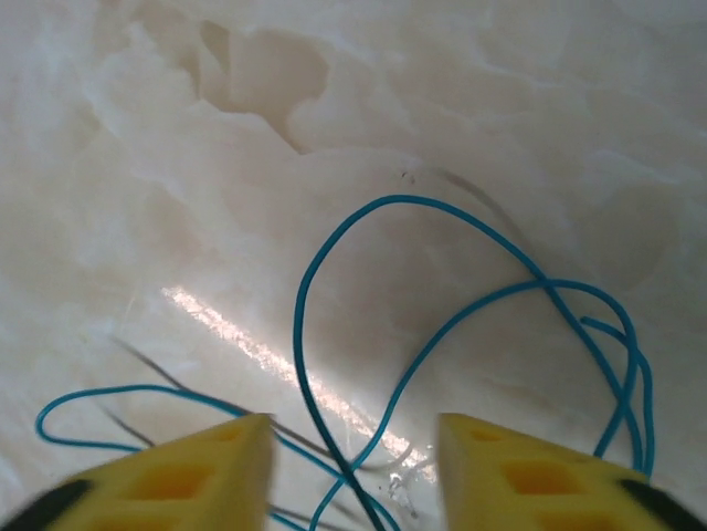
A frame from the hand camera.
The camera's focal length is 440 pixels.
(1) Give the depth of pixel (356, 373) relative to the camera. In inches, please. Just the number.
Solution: 5.0
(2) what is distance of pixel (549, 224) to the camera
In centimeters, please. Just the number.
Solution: 11.1
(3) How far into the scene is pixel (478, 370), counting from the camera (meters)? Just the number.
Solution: 0.120
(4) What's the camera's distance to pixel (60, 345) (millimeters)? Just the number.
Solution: 144
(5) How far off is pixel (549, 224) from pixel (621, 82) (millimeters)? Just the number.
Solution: 37
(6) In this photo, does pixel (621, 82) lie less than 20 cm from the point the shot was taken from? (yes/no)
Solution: yes
